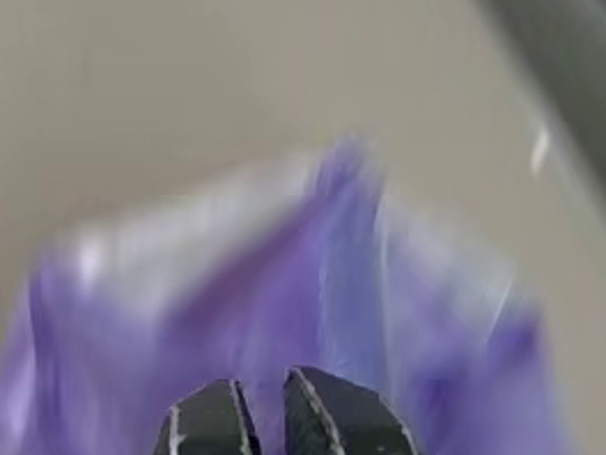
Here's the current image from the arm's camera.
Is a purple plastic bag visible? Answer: yes
